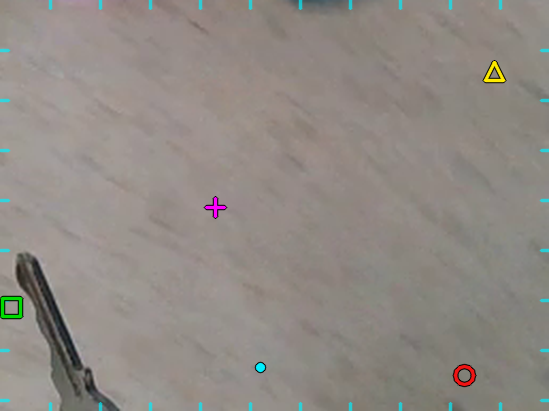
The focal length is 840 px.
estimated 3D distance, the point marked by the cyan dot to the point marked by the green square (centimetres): 7.0
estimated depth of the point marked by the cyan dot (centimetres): 20.8
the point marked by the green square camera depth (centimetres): 22.1
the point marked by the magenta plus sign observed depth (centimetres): 21.7
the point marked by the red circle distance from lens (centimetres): 20.1
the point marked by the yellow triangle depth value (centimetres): 21.3
